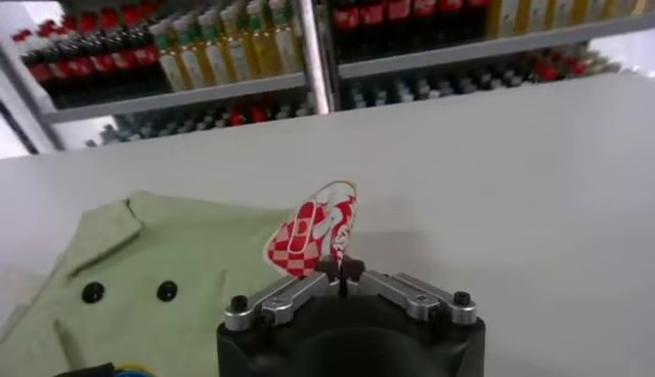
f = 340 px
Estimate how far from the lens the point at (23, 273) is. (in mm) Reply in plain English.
The point at (23, 273) is at a depth of 334 millimetres.

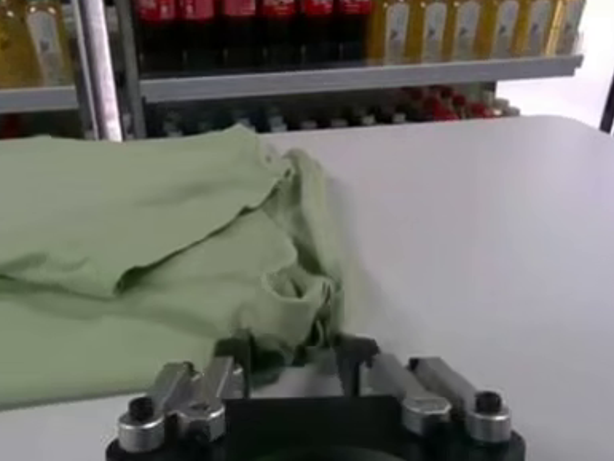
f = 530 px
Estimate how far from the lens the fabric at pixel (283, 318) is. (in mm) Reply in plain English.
The fabric at pixel (283, 318) is at a depth of 252 millimetres.

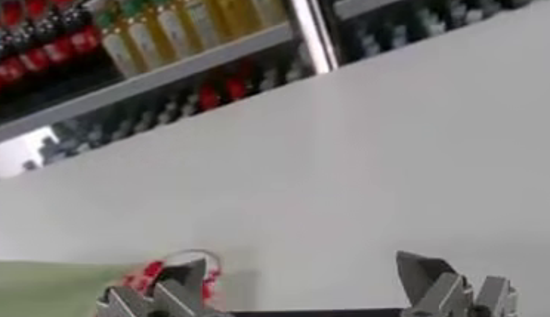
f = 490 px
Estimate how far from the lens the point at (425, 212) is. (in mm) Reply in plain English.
The point at (425, 212) is at a depth of 328 millimetres.

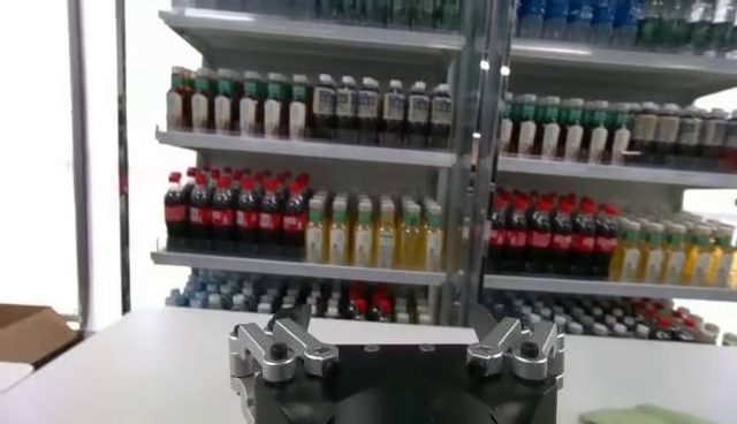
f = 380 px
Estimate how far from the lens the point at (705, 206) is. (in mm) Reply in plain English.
The point at (705, 206) is at a depth of 1552 millimetres.

